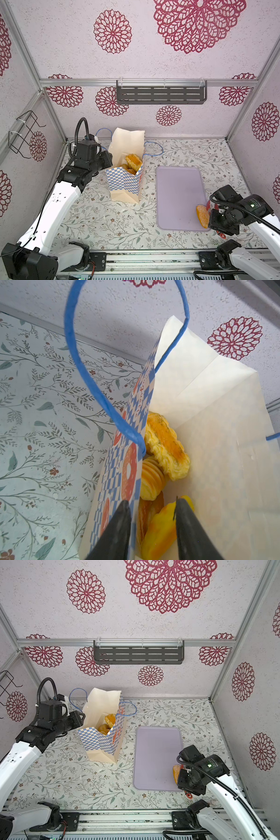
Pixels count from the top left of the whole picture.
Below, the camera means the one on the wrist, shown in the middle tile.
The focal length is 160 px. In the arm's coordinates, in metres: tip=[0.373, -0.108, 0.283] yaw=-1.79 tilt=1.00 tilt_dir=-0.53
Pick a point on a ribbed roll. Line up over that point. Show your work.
Ribbed roll: at (150, 481)
Going straight down, the gripper lands at: (118, 506)
Error right in the picture ≈ 0.070 m
Error up in the picture ≈ 0.034 m
Picture right, in the arm's axes = (cos(yaw), sin(yaw)) = (cos(-1.79), sin(-1.79)) = (-0.217, -0.976)
Picture up, in the arm's axes = (-sin(yaw), cos(yaw)) = (0.976, -0.217)
Move = error right × picture right + error up × picture up = 0.070 × (-0.217, -0.976) + 0.034 × (0.976, -0.217) = (0.018, -0.076) m
Target = tip + move = (0.373, -0.108) + (0.018, -0.076) = (0.391, -0.184) m
Length of the move = √(0.018² + (-0.076)²) = 0.078 m
Lined up already (within 0.02 m)? 0.078 ≥ 0.02, so no
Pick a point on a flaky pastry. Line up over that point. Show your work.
Flaky pastry: at (167, 447)
Going straight down, the gripper lands at: (118, 506)
Error right in the picture ≈ 0.099 m
Error up in the picture ≈ 0.090 m
Picture right, in the arm's axes = (cos(yaw), sin(yaw)) = (cos(-1.79), sin(-1.79)) = (-0.217, -0.976)
Picture up, in the arm's axes = (-sin(yaw), cos(yaw)) = (0.976, -0.217)
Move = error right × picture right + error up × picture up = 0.099 × (-0.217, -0.976) + 0.090 × (0.976, -0.217) = (0.066, -0.116) m
Target = tip + move = (0.373, -0.108) + (0.066, -0.116) = (0.439, -0.224) m
Length of the move = √(0.066² + (-0.116)²) = 0.133 m
Lined up already (within 0.02 m)? 0.133 ≥ 0.02, so no
